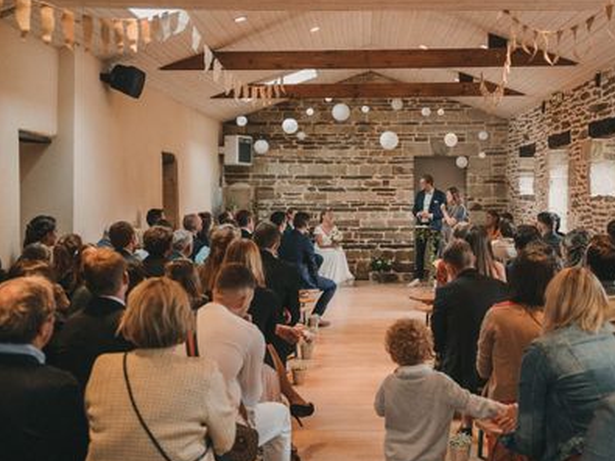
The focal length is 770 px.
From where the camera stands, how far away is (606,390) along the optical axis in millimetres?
2253

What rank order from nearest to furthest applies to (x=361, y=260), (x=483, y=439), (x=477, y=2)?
(x=483, y=439), (x=477, y=2), (x=361, y=260)

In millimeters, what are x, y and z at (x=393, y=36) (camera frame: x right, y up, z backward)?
(1306, 2959, -11655)

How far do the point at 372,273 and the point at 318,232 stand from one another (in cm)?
340

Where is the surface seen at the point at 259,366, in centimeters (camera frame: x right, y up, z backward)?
(-20, -57, -327)

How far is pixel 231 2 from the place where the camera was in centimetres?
605

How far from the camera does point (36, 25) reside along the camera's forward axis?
272 inches

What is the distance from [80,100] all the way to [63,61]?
0.41 metres

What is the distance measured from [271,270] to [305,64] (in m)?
5.37

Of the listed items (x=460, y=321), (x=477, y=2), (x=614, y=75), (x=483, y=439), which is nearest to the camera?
(x=460, y=321)

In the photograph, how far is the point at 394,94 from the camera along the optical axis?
43.4 feet

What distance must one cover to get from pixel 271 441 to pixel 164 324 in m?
1.49

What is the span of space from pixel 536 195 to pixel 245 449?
11.1 metres

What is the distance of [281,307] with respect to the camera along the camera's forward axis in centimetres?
480

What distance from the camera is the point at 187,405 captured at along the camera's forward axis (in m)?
2.32

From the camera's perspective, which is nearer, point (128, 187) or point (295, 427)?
point (295, 427)

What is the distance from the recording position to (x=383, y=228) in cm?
1581

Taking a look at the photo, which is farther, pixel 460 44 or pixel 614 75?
pixel 460 44

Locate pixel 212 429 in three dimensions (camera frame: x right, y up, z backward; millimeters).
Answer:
(-281, -593, -2367)

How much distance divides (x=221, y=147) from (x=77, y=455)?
13427 mm

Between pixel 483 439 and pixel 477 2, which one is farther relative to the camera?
pixel 477 2

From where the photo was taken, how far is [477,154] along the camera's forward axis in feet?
51.3

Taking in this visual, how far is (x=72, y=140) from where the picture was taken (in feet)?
25.8
